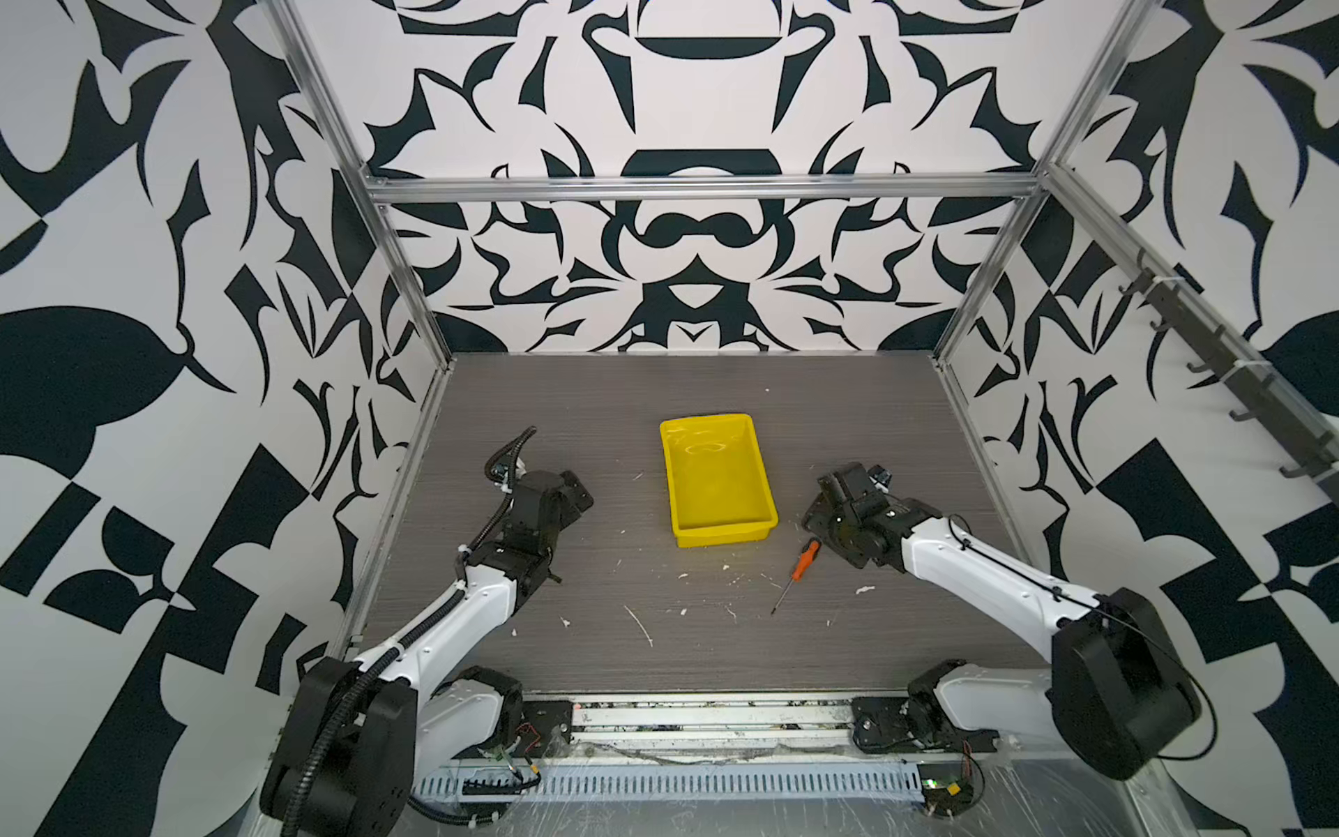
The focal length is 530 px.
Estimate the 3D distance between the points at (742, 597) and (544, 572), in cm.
36.6
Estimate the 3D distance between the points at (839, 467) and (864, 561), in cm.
19.1
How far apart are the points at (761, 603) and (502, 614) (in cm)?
44.9
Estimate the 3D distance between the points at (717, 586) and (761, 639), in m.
0.108
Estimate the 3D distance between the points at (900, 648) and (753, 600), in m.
0.239
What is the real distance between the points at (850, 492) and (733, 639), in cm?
33.0
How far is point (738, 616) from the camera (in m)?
0.858
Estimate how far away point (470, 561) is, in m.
0.609
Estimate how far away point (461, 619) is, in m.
0.525
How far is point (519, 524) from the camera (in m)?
0.668
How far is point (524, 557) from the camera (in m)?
0.632
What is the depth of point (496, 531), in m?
0.677
